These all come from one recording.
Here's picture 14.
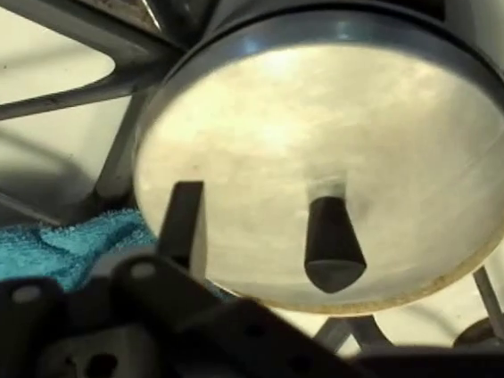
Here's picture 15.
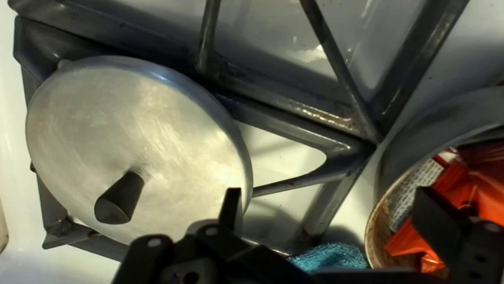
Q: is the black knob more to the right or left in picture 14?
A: right
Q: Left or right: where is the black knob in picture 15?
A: left
